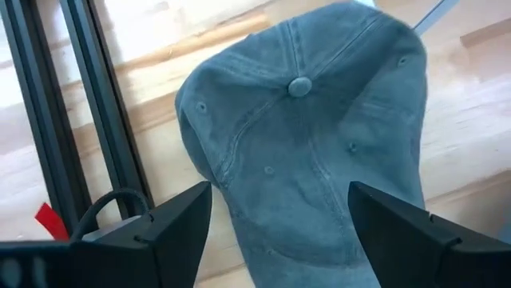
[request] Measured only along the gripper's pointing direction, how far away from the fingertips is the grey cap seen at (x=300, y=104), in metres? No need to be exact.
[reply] 0.09 metres.
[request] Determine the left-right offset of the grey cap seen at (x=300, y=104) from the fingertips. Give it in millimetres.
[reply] Right: 21 millimetres.
